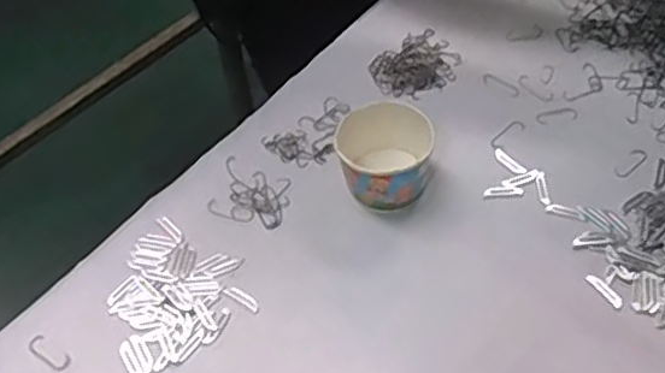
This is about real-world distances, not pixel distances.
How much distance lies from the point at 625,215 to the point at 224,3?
602mm

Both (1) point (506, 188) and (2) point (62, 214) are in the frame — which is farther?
(2) point (62, 214)

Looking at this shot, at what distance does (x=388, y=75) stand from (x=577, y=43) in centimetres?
22.9

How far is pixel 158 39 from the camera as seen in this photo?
1624mm

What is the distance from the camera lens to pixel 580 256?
68.1 cm

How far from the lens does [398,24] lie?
2.917 feet

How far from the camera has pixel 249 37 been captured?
40.00 inches

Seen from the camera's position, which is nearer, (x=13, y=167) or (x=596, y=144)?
(x=596, y=144)

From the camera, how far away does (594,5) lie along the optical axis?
88.9 centimetres

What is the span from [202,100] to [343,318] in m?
1.189

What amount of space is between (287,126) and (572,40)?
35.5cm

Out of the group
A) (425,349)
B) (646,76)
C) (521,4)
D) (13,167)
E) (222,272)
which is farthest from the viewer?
(13,167)

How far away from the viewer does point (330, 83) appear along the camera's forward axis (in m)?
0.847

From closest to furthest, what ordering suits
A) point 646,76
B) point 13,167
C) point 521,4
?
point 646,76 → point 521,4 → point 13,167

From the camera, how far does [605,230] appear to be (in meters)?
0.697

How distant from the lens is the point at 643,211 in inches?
27.70

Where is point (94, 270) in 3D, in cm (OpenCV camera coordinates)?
(-23.3, 8.2, 72.8)

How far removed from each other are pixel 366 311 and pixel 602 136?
0.323 meters

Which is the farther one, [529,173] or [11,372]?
[529,173]

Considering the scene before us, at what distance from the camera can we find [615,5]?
886mm

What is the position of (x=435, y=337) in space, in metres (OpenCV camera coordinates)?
(0.093, 0.136, 0.651)

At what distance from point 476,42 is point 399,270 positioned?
0.326 m

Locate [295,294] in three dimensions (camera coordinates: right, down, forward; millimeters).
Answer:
(-34, 102, 687)
